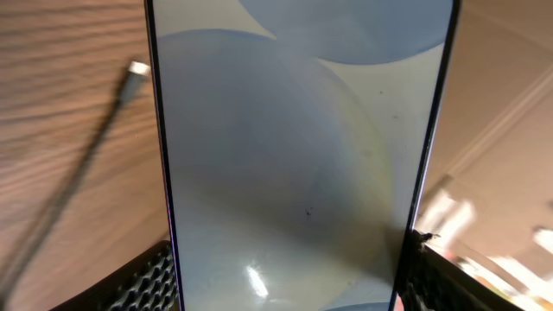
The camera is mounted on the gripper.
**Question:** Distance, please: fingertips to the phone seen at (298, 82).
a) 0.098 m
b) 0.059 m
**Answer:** b) 0.059 m

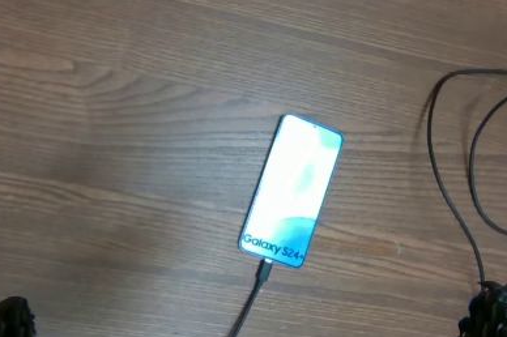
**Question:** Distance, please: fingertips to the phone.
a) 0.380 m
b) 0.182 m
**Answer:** a) 0.380 m

